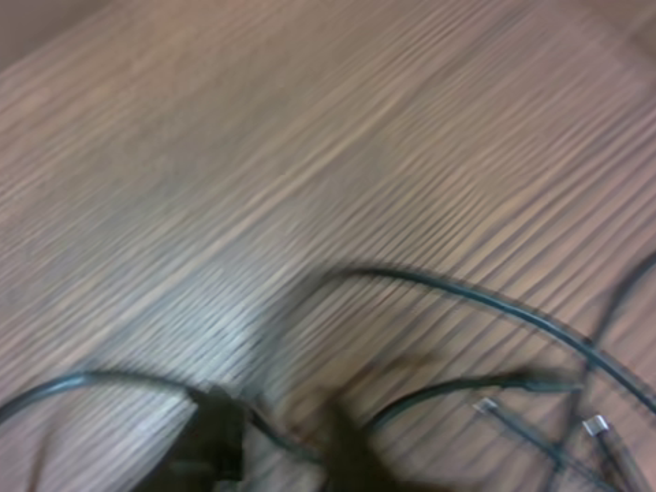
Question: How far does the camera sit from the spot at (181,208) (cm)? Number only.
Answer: 22.9

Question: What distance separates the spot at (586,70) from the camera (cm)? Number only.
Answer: 26.9

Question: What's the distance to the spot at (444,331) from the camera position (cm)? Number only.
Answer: 22.4

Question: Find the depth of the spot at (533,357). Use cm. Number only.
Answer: 22.4

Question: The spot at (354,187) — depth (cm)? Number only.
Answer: 23.9

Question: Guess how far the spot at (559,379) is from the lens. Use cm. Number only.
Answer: 22.3

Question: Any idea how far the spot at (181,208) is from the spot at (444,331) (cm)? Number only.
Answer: 14.8

